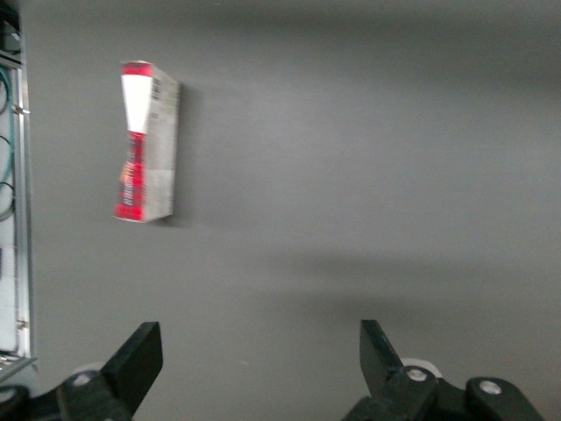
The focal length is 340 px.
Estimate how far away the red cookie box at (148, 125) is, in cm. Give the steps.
Actual size ≈ 21.1 cm
Edge pixels: (144, 222), (151, 63)
Size in pixels = √((151 - 144)² + (222 - 63)²) = 159 px
Depth = focal length · actual size / size in pixels = 340 · 21.1 / 159 = 45.1 cm
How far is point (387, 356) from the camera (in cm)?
11.5
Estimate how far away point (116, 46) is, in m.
0.540
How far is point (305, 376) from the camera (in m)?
0.572
